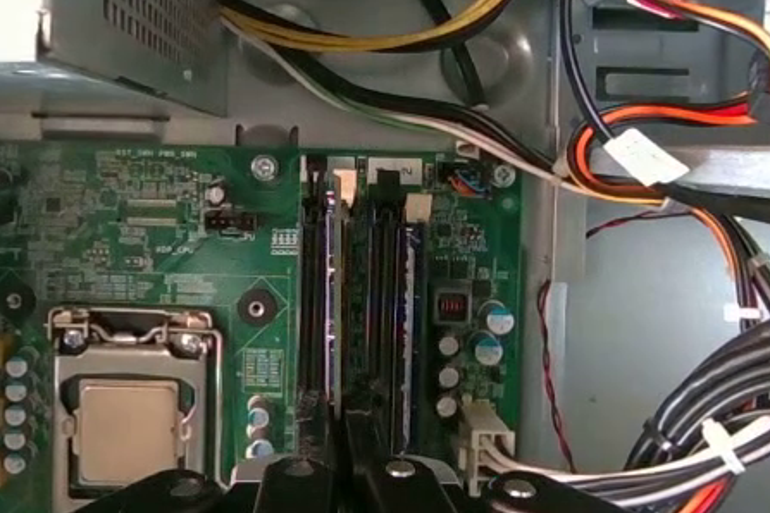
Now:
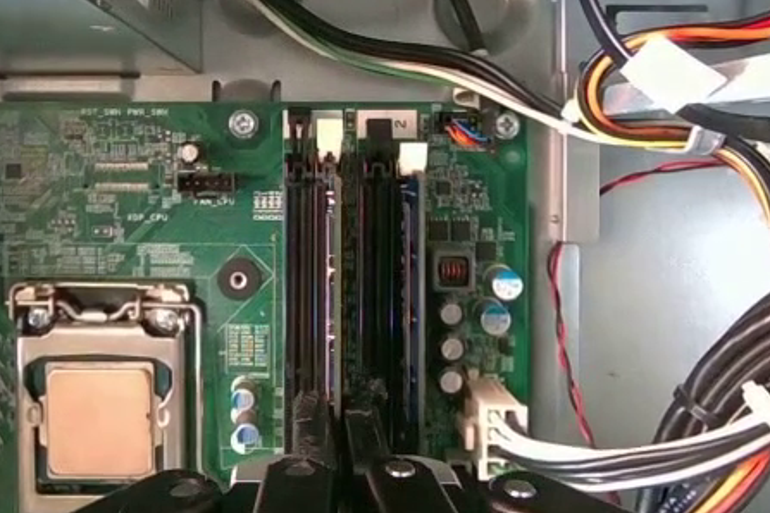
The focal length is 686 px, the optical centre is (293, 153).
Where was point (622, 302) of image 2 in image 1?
[604, 335]
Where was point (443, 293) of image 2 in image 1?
[442, 327]
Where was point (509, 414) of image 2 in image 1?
[498, 438]
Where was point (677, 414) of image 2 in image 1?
[646, 444]
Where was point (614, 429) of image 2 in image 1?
[590, 455]
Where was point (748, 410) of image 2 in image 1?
[706, 444]
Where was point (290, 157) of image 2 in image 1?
[307, 201]
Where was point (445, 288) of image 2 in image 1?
[444, 322]
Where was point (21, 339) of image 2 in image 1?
[58, 358]
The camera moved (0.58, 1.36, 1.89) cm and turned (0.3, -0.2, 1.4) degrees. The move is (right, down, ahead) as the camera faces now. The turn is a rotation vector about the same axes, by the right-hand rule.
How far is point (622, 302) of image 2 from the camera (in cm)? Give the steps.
Match in image 1: (604, 335)
Lens distortion: small
Without the rotation = (604, 335) rotated by (-0.3, 0.2, -1.4) degrees = (612, 331)
Disparity in y = 331 - 302 = 29 px
Pixels from centre = 331 - 153 = 178 px
Depth = (focal length × move down - pixels from centre × move ahead) / disparity = (686 × 1.36 - 178 × 1.89) / 29 = (932.96 - 336.42) / 29 = 596.54 / 29 = 20.6 cm
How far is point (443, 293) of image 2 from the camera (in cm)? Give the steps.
Match in image 1: (442, 327)
Lens distortion: small
Without the rotation = (442, 327) rotated by (-0.3, 0.2, -1.4) degrees = (449, 327)
Disparity in y = 327 - 293 = 34 px
Pixels from centre = 327 - 153 = 174 px
Depth = (focal length × move down - pixels from centre × move ahead) / disparity = (686 × 1.36 - 174 × 1.89) / 34 = (932.96 - 328.86) / 34 = 604.1 / 34 = 17.8 cm
